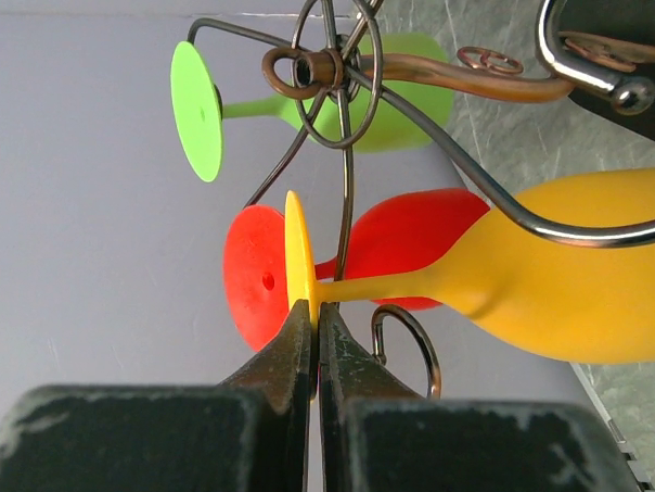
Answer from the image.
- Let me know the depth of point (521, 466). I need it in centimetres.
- 2.9 centimetres
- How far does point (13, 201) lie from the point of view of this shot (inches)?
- 13.5 inches
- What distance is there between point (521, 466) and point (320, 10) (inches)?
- 26.6 inches
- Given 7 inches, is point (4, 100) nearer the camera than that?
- no
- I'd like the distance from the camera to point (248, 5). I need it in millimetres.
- 548 millimetres
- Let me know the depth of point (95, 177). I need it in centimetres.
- 37.8 centimetres
